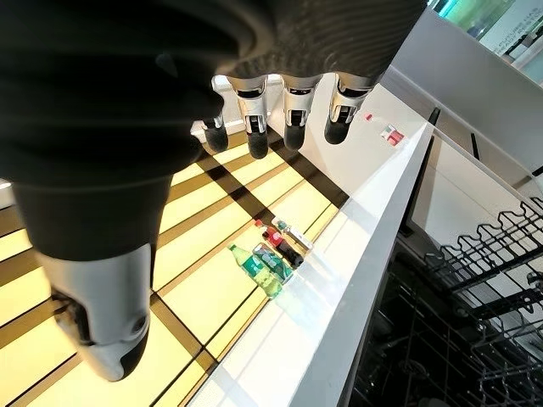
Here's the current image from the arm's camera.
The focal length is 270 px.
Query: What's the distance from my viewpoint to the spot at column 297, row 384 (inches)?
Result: 8.5in
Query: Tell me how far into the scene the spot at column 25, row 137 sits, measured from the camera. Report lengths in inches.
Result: 1.9in
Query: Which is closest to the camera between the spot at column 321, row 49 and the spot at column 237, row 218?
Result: the spot at column 321, row 49
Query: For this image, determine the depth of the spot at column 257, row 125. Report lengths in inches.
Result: 6.8in
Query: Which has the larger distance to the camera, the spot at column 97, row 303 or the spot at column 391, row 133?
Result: the spot at column 391, row 133
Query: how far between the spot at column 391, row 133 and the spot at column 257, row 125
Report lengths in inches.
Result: 48.9in
